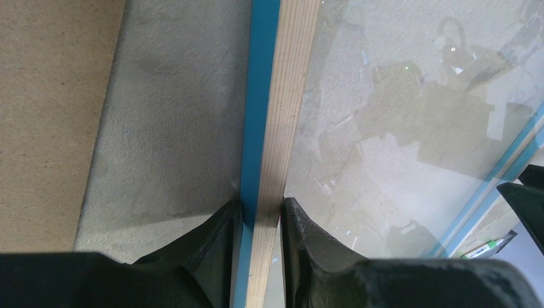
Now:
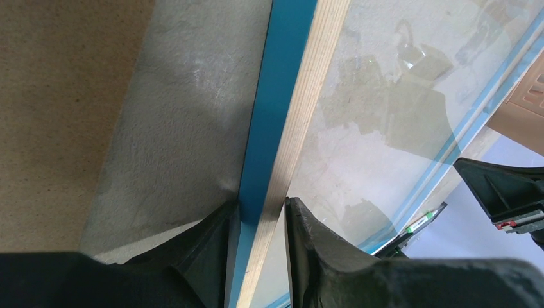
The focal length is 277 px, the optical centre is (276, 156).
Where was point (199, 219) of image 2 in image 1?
[202, 215]
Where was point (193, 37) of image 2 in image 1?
[173, 27]
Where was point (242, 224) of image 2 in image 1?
[244, 223]
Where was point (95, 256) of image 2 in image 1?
[100, 240]
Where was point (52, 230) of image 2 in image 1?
[53, 205]
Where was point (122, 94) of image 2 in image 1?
[107, 80]
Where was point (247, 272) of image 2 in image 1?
[251, 276]
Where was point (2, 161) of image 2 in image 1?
[2, 135]
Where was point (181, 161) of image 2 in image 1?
[174, 152]
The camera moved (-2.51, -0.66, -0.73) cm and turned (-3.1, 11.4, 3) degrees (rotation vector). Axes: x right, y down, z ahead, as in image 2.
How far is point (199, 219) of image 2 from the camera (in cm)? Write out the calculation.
Same point in image 1: (202, 215)
Lens distortion: small
Without the rotation = (202, 215) rotated by (3.1, -11.4, -3) degrees = (143, 209)
Disparity in x = 143 − 199 = -56 px
Pixels from centre = 143 − 276 = -133 px
Depth = (focal length × move right − pixels from centre × move ahead) ÷ disparity = (277 × (-2.51) − (-133) × (-0.73)) ÷ (-56) = (-695.27 − 97.09) ÷ (-56) = -792.36 ÷ (-56) = 14.1 cm
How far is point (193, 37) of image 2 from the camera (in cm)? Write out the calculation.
Same point in image 1: (173, 27)
Lens distortion: small
Without the rotation = (173, 27) rotated by (3.1, -11.4, -3) degrees = (92, 1)
Disparity in x = 92 − 193 = -101 px
Pixels from centre = 92 − 276 = -184 px
Depth = (focal length × move right − pixels from centre × move ahead) ÷ disparity = (277 × (-2.51) − (-184) × (-0.73)) ÷ (-101) = (-695.27 − 134.32) ÷ (-101) = -829.59 ÷ (-101) = 8.2 cm
